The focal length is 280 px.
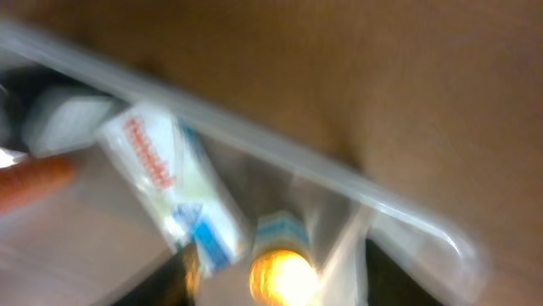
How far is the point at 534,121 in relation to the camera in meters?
0.201

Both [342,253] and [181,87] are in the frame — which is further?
[342,253]

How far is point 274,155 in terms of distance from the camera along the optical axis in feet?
0.691

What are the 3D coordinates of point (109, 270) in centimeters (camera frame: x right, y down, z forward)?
(-13.7, 10.2, 23.4)

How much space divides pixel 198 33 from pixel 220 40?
0.054 ft

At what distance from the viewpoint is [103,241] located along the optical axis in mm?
229

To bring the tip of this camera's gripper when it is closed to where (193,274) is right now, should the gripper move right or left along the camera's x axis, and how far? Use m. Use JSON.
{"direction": "left", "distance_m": 0.024}

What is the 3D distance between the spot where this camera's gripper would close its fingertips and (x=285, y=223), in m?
0.111

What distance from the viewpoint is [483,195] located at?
0.697ft

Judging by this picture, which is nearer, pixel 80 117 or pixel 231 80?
pixel 80 117

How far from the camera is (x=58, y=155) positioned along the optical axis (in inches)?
8.04

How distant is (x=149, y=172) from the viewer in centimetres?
17.9

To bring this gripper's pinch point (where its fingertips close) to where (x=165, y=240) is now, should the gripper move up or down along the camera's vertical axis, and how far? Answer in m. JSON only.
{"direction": "down", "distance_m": 0.039}

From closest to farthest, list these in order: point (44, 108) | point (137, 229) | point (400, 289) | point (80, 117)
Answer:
point (400, 289) < point (44, 108) < point (80, 117) < point (137, 229)

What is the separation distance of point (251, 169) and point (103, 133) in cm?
10.4

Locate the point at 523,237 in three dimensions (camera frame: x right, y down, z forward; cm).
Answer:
(20.3, 6.8, 21.8)

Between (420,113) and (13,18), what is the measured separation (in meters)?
0.303

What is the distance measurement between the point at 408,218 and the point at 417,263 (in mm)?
40

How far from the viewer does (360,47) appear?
0.639 ft

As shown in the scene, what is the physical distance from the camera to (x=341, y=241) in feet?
0.730

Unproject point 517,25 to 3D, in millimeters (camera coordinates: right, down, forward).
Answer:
(172, -88, 189)

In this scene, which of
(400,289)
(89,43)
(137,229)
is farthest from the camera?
(137,229)

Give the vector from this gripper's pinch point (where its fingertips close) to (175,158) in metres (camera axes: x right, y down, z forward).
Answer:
(-0.061, -0.031, 0.084)

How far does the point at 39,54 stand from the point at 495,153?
34.9 cm

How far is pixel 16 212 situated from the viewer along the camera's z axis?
0.227 meters

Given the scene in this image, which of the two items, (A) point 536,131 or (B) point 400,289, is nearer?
(B) point 400,289

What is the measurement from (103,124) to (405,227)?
9.25 inches
